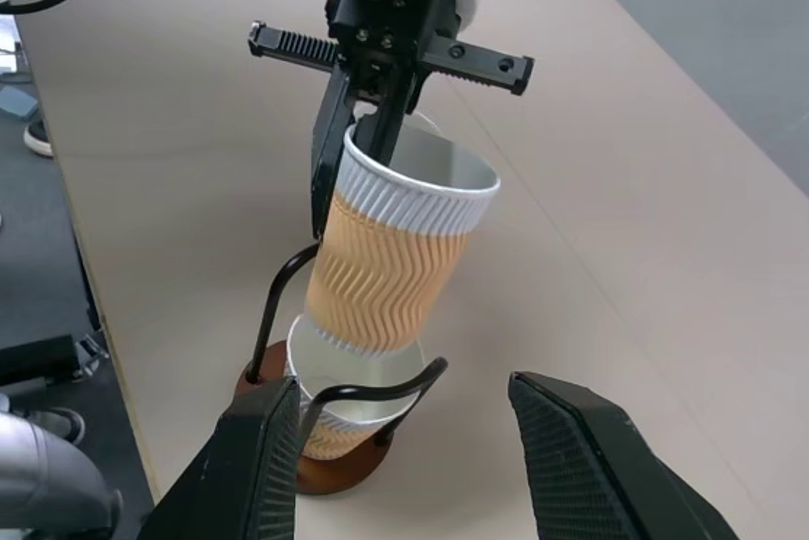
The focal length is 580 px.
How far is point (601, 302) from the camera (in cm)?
48.8
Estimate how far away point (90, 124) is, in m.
0.447
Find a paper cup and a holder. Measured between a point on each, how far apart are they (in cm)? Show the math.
Paper cup: pixel (403, 216), depth ~ 21.2 cm
Holder: pixel (319, 476), depth ~ 33.2 cm
Offset across the image ~ 13.4 cm
Depth offset = 33.2 - 21.2 = 12.0 cm
Total distance = sqrt(offset across the image**2 + depth offset**2) = sqrt(13.4**2 + 12.0**2) = 18.0 cm
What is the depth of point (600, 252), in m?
0.523
